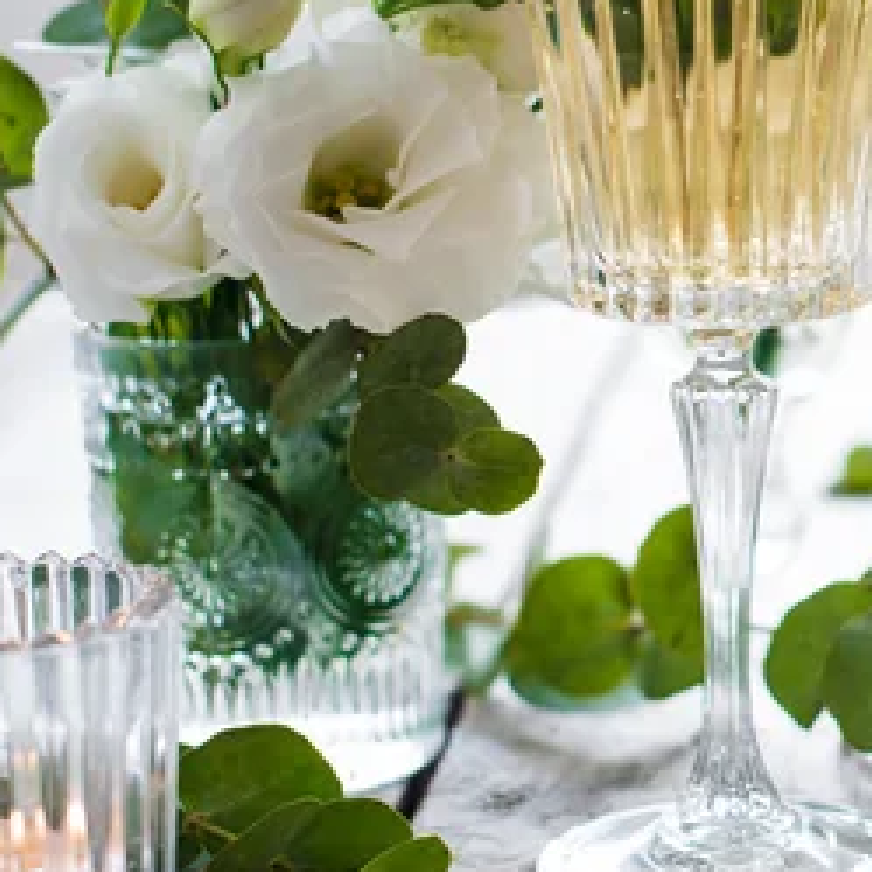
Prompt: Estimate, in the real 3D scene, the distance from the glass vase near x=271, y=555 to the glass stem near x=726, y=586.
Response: about 0.101 m

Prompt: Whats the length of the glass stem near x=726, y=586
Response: about 0.095 m

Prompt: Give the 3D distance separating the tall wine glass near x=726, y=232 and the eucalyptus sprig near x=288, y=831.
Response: about 0.132 m

